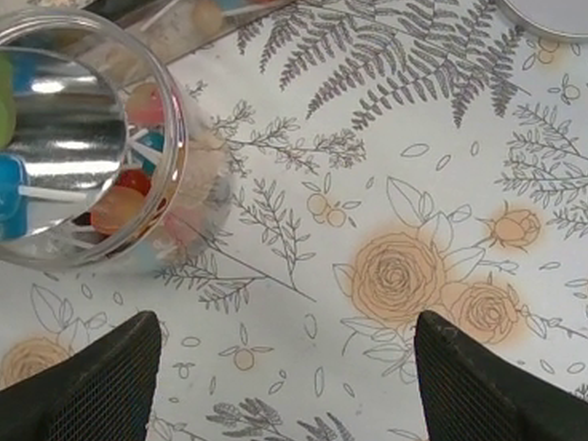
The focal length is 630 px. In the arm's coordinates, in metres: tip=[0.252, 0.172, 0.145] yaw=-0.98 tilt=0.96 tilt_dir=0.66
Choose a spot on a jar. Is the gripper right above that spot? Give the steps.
Jar: at (165, 210)
Spot straight below the gripper: (320, 314)
Gap right in the picture ~ -0.042 m
Gap up in the picture ~ 0.034 m
Picture right, in the arm's axes = (cos(yaw), sin(yaw)) = (cos(-0.98), sin(-0.98)) = (0.557, -0.830)
Picture up, in the arm's axes = (-sin(yaw), cos(yaw)) = (0.830, 0.557)
Move = gap right * picture right + gap up * picture up = -0.042 * (0.557, -0.830) + 0.034 * (0.830, 0.557) = (0.005, 0.054) m
Goal = tip + move = (0.252, 0.172) + (0.005, 0.054) = (0.257, 0.226) m
Distance to move = sqrt(0.005**2 + 0.054**2) = 0.054 m
Lined up (within 0.02 m)? 0.054 >= 0.02, so no
